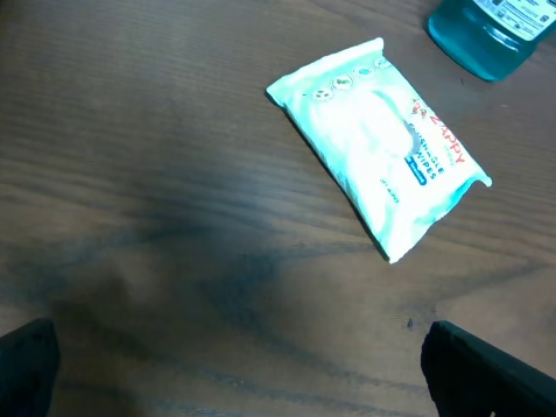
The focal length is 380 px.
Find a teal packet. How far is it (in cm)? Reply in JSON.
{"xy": [402, 167], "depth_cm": 20.4}
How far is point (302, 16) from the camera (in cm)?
28.1
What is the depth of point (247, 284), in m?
0.19
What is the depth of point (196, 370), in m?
0.17
